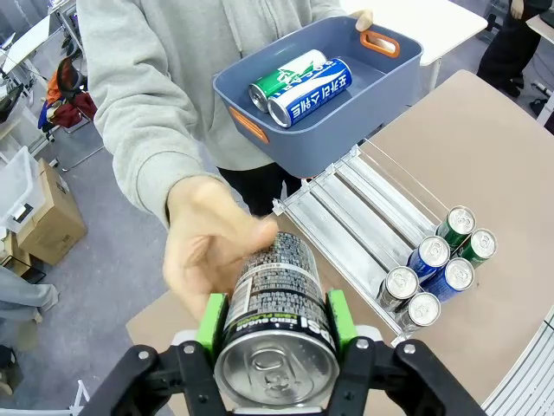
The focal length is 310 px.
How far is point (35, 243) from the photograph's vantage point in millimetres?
1476

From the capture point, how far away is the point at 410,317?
41.5cm

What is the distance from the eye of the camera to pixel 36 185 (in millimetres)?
1475

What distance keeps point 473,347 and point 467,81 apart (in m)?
0.747

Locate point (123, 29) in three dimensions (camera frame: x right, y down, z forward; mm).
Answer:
(-217, -253, 347)

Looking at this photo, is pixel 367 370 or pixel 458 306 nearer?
pixel 367 370

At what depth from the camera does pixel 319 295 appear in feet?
0.452

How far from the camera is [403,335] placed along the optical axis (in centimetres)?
49.5

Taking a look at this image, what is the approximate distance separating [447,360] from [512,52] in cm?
195.1

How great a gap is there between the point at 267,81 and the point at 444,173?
18.10 inches

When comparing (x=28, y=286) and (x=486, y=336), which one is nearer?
(x=486, y=336)

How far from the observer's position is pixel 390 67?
0.461 m

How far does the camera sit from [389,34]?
1.389 ft

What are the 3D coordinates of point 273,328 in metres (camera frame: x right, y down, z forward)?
(-0.002, 0.041, 0.102)

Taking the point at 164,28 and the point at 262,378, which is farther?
the point at 164,28

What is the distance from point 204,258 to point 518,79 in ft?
9.144

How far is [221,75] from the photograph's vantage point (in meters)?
0.429

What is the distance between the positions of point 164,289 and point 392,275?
138.9 cm

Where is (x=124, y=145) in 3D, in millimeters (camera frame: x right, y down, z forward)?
(-169, -72, 309)

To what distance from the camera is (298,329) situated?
10.3 centimetres

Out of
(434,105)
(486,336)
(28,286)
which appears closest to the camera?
(486,336)

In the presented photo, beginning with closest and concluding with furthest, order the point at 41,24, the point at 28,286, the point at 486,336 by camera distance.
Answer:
the point at 486,336
the point at 28,286
the point at 41,24

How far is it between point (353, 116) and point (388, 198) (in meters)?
0.311
